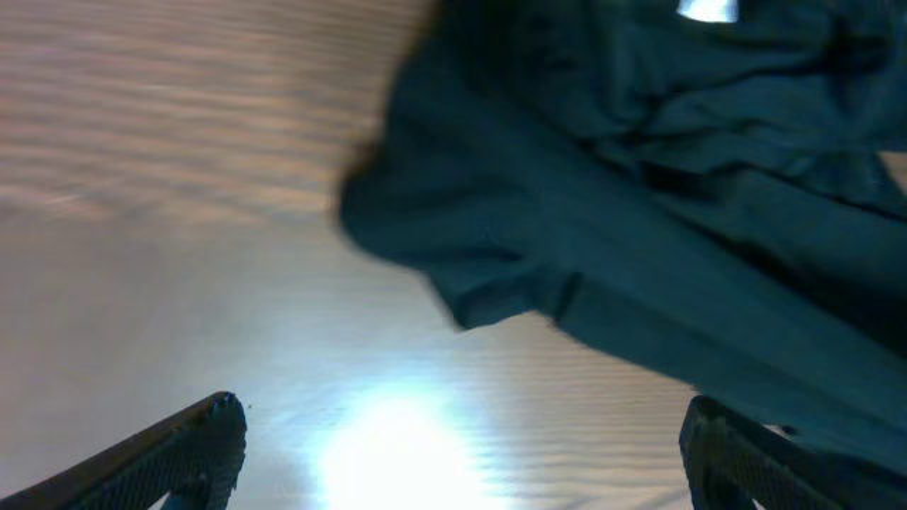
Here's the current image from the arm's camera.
<question>Right or left: which way to slide the gripper toward the garment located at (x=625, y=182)?</question>
<answer>Right</answer>
<question>How far away does the garment sit from the point where this was shot? No need to be exact.</question>
<answer>Approx. 0.28 m</answer>
